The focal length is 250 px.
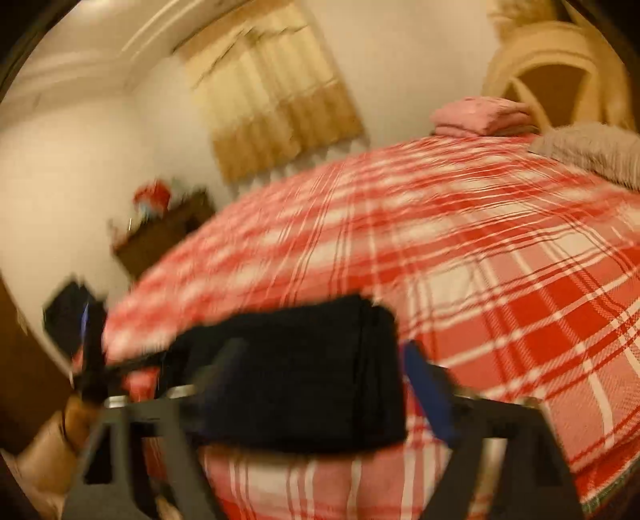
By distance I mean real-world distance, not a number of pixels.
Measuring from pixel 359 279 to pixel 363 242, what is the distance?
0.101 metres

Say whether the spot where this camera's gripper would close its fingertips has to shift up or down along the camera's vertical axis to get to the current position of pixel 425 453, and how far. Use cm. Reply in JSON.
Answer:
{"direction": "down", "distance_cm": 6.7}

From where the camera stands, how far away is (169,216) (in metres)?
1.974

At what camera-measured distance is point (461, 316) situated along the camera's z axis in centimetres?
17.8

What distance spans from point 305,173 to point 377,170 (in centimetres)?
64.5

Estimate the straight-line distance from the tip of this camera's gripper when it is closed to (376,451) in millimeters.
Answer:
83

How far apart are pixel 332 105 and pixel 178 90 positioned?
72.53 inches

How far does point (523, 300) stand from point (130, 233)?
244.1 cm

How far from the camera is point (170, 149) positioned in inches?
89.80

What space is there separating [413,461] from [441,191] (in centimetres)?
47.6

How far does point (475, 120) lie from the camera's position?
75.6 centimetres

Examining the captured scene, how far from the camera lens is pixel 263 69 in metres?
1.665

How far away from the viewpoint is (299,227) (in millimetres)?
547

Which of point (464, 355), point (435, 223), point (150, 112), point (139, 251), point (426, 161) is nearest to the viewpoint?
point (464, 355)

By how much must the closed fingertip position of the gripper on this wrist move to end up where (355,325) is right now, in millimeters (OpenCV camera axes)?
(30, 8, 84)

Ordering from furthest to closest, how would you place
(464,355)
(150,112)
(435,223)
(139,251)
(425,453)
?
(150,112)
(139,251)
(435,223)
(464,355)
(425,453)

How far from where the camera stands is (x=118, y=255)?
1.771m

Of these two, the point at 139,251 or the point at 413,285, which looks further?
the point at 139,251

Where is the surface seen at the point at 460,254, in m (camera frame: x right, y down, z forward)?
(0.159, -0.024, 0.246)

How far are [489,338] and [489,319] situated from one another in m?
0.019

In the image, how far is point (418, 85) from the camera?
62.39 inches

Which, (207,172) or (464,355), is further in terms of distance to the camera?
(207,172)

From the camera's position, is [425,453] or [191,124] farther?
[191,124]

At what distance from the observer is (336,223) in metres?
0.484

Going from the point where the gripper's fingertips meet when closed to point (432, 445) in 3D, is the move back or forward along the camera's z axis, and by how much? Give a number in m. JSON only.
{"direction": "back", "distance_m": 0.021}

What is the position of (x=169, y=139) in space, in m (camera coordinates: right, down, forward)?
(-1.815, -1.637, 2.205)

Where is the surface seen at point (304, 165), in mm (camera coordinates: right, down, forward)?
(-158, -1073, 2243)
